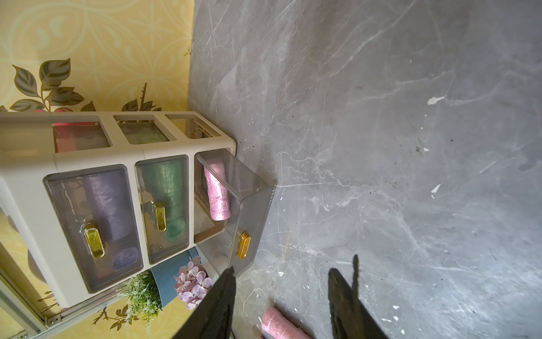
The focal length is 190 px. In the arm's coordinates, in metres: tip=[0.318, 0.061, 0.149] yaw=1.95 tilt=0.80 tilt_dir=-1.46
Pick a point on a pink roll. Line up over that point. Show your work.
Pink roll: at (277, 326)
Going straight down, the gripper lands at: (378, 195)
Error right in the picture ~ -0.118 m
Error up in the picture ~ -0.251 m
Picture right, in the arm's axes = (cos(yaw), sin(yaw)) = (cos(1.95), sin(1.95)) = (-0.370, 0.929)
Picture up, in the arm's axes = (-sin(yaw), cos(yaw)) = (-0.929, -0.370)
Move = error right * picture right + error up * picture up = -0.118 * (-0.370, 0.929) + (-0.251) * (-0.929, -0.370) = (0.277, -0.017) m
Target = tip + move = (0.318, 0.061) + (0.277, -0.017) = (0.595, 0.044) m
Length of the move = sqrt(0.277**2 + (-0.017)**2) = 0.278 m
Lined up before moving (within 0.02 m)? 0.278 >= 0.02, so no
